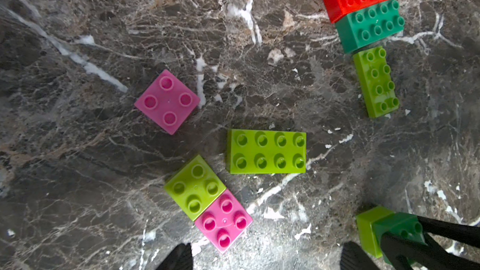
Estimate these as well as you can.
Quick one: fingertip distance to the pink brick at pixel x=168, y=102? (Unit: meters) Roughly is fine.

0.11 m from the fingertips.

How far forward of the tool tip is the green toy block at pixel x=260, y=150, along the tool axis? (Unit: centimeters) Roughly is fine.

Still 9 cm.

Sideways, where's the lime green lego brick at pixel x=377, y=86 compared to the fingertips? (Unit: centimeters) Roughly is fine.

It comes to 11 cm right.

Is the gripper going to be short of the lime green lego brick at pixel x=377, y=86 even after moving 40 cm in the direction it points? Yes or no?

No

